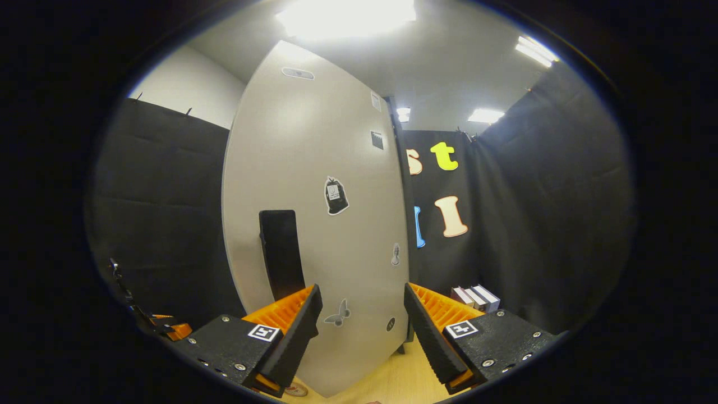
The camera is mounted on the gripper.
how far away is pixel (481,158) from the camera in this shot 101.0cm.
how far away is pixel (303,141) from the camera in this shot 17.6cm.
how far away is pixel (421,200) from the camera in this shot 106.7cm.
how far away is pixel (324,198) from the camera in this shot 19.6cm.
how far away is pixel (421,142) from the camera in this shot 122.5cm.
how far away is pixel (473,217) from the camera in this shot 95.9cm.
